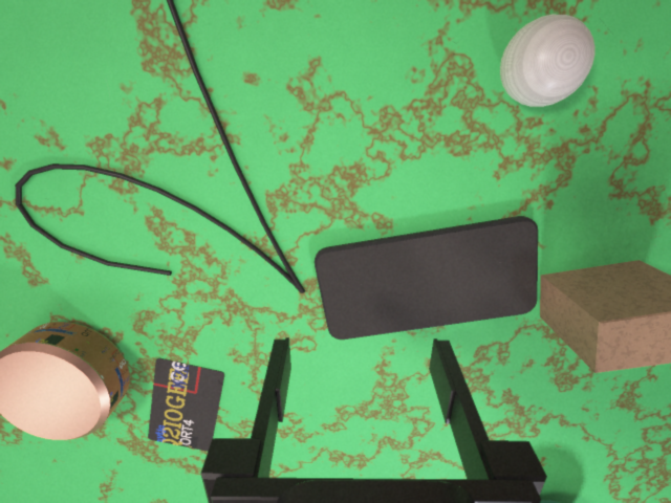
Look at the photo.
Can you tell me whether the ball at pixel (x=547, y=60) or the card at pixel (x=185, y=403) is closer to the camera?
1: the ball 2: the card
-> 1
For this photo, is the surface at (x=165, y=466) or the phone at pixel (x=430, y=278) closer to the camera?
1: the phone at pixel (x=430, y=278) 2: the surface at (x=165, y=466)
-> 1
Which is at a greater distance from the camera, the can at pixel (x=61, y=380) or the box at pixel (x=610, y=313)?
1: the can 2: the box
-> 1
Which is nearest the camera out of the surface at (x=127, y=296) and the surface at (x=124, y=496)?
1: the surface at (x=124, y=496) 2: the surface at (x=127, y=296)
-> 2
What's the camera's distance to the surface at (x=277, y=16)?
1: 20.6 centimeters 2: 31.8 centimeters
-> 1
Checking: how far is the phone at pixel (x=430, y=278) from the ball at pixel (x=547, y=60)?
1: 24.4 centimeters 2: 13.8 centimeters 3: 43.2 centimeters 4: 76.5 centimeters
-> 2
